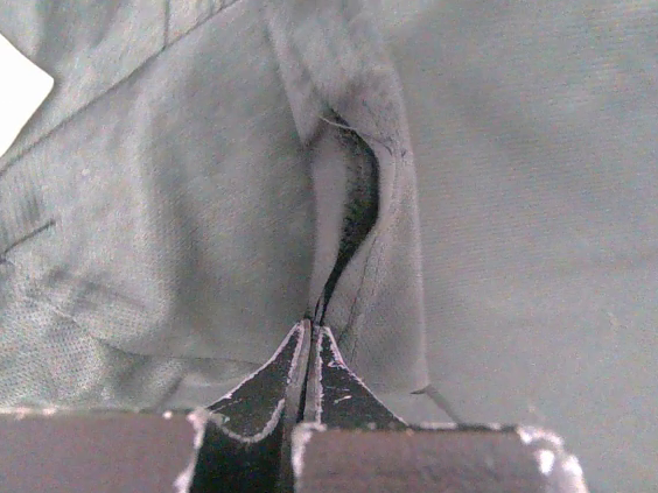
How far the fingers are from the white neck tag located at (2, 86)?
around 113 mm
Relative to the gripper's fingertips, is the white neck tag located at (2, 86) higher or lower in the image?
higher
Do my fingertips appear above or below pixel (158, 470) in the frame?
above
